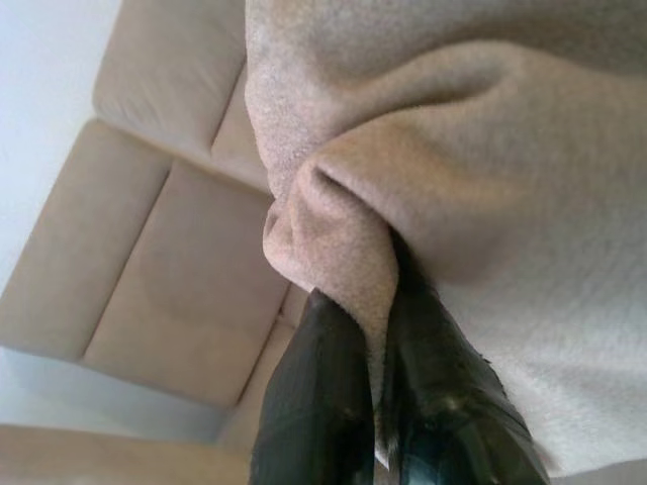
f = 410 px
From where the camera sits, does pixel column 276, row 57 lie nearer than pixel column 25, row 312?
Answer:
Yep.
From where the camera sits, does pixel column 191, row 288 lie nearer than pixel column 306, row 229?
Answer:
Nope.
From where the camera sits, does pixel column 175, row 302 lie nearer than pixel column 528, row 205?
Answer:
Nope.
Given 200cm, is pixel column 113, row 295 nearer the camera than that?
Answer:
Yep.
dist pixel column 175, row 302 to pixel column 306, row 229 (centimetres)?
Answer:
96.6cm.
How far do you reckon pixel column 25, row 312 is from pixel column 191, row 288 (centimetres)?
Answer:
34.7cm.
